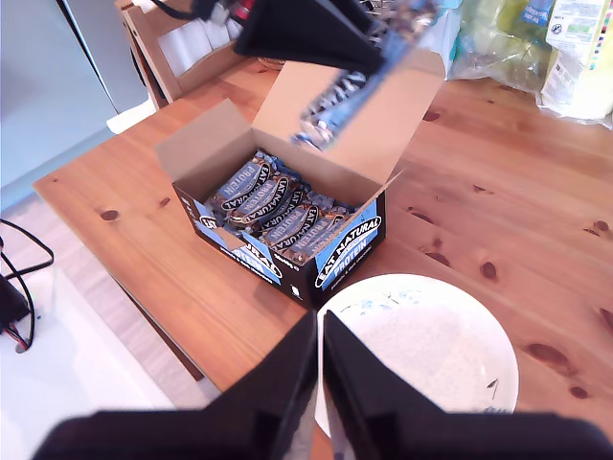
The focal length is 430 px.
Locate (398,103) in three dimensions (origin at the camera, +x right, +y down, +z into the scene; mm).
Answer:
(100, -150, 506)

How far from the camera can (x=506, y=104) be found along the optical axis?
708 millimetres

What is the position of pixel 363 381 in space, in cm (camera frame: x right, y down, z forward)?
(1.0, 3.0, 8.8)

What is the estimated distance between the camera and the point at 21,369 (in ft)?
1.611

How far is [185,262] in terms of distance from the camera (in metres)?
0.582

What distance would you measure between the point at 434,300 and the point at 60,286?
1.550ft

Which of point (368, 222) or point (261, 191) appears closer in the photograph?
point (368, 222)

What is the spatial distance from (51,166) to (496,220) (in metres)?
2.271

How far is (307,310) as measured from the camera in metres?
0.499

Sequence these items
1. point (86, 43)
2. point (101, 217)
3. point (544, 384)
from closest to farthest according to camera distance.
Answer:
point (544, 384), point (101, 217), point (86, 43)

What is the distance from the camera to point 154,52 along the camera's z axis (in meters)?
0.854

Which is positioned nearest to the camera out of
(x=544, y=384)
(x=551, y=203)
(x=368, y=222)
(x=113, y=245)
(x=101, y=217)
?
(x=544, y=384)

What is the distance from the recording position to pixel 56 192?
736 mm

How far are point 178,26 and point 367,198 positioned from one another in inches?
23.65

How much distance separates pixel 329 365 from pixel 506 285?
1.417 ft

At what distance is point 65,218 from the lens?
0.685m

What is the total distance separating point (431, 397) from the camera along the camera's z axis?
1.326ft

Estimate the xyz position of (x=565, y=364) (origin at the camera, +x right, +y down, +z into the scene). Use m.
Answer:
(0.240, 0.126, 0.414)

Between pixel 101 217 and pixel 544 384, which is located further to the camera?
pixel 101 217

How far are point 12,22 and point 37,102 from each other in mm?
345

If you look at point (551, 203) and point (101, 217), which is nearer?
point (551, 203)

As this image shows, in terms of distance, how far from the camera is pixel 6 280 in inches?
20.11

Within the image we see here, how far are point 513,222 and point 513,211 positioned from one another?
0.066 feet
